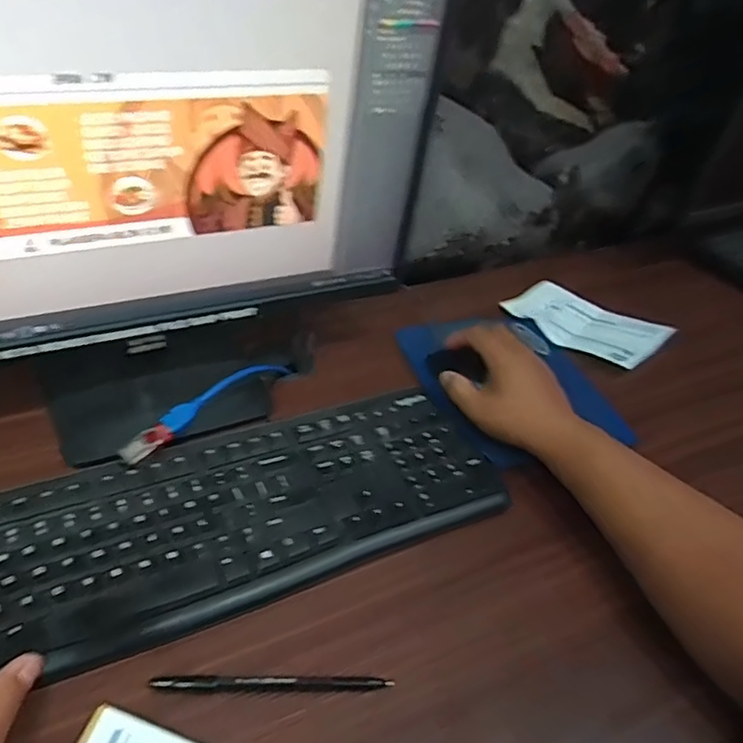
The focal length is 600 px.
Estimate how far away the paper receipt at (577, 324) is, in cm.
70.0
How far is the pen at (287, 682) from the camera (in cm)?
37.8
